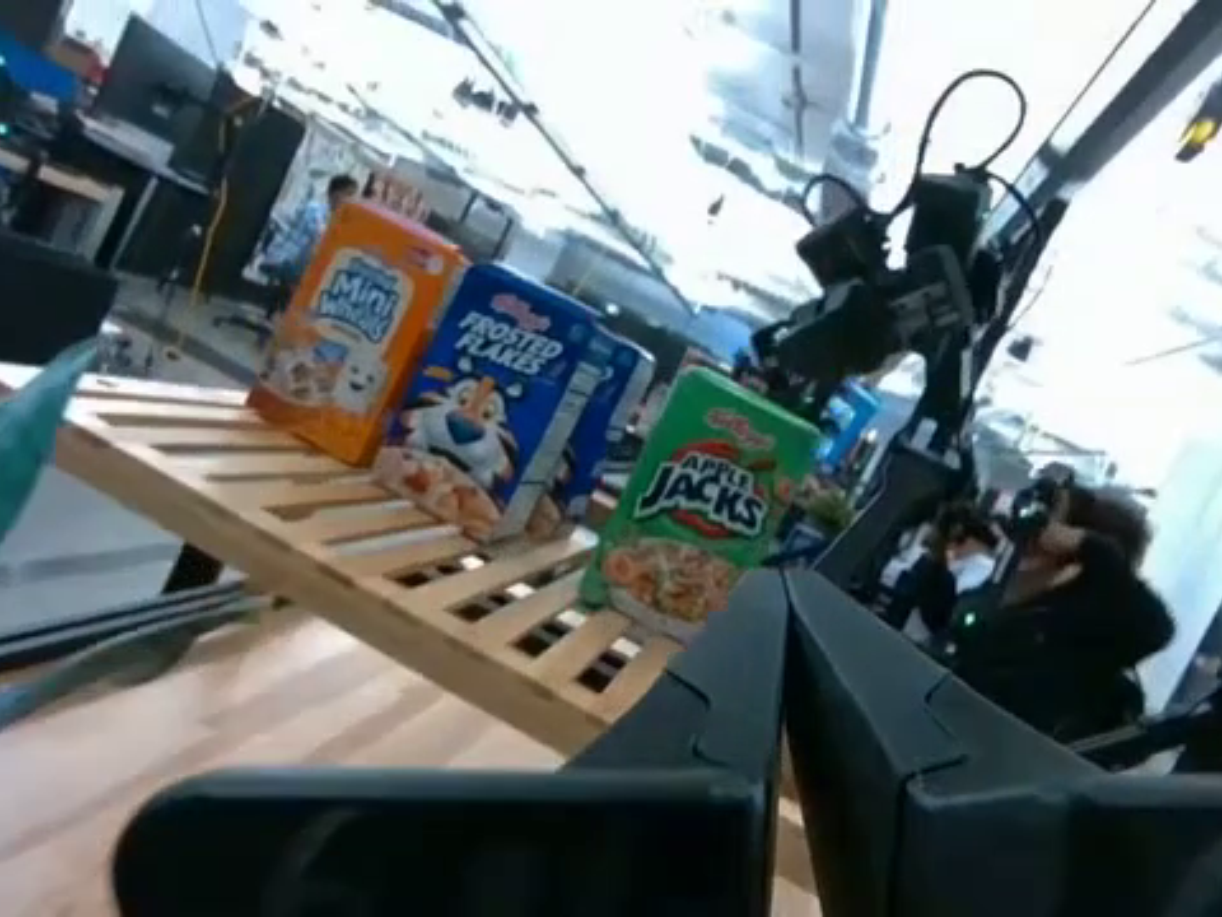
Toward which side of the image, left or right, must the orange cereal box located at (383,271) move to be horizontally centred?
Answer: right
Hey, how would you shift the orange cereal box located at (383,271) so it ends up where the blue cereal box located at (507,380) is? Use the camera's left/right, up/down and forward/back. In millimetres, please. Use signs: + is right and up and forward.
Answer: 65, -56, -5
